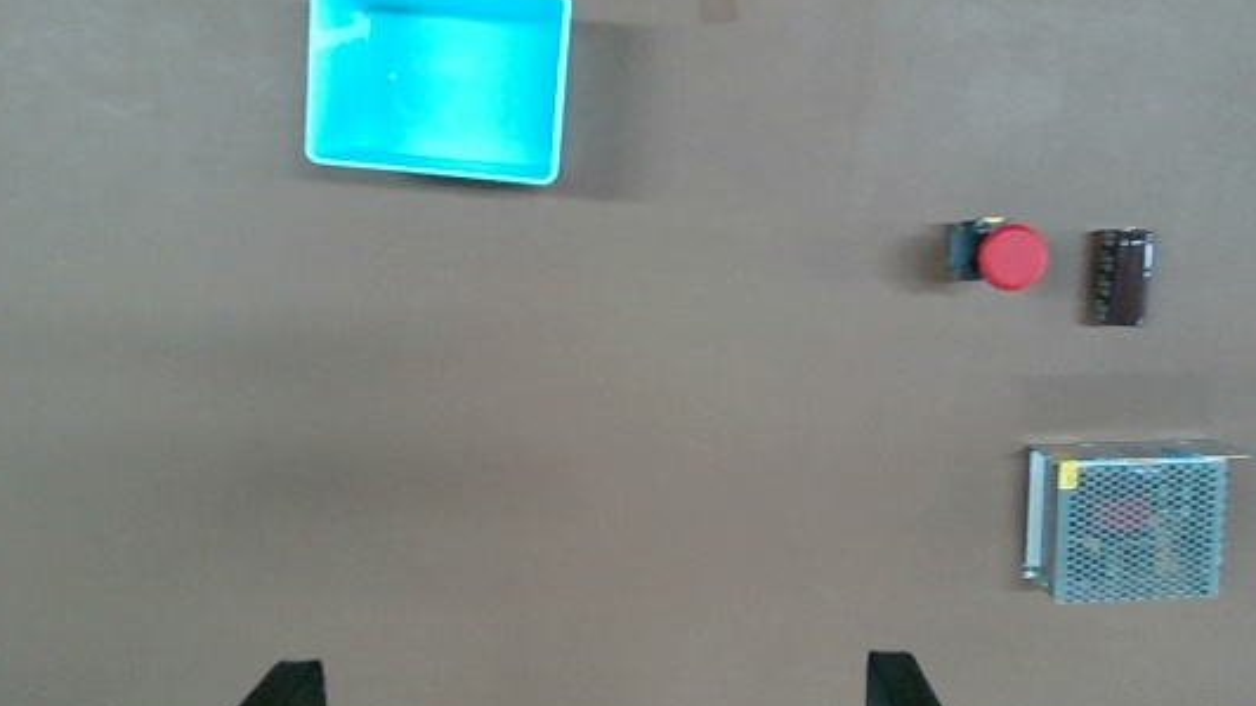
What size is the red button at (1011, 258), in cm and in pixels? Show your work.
True size ~ 4.1 cm
Endpoints: (978, 258), (1047, 258)
Apparent size = 1047 - 978 = 69 px
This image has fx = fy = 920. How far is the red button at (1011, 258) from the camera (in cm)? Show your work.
Distance from the camera = focal length * true size / apparent size = 920 * 4.1 / 69 = 54.7 cm
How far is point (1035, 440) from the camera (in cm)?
62.2
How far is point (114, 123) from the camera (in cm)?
58.3
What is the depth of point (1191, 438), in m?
0.622
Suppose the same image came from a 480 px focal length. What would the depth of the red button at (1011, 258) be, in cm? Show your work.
Distance from the camera = focal length * true size / apparent size = 480 * 4.1 / 69 = 28.5 cm
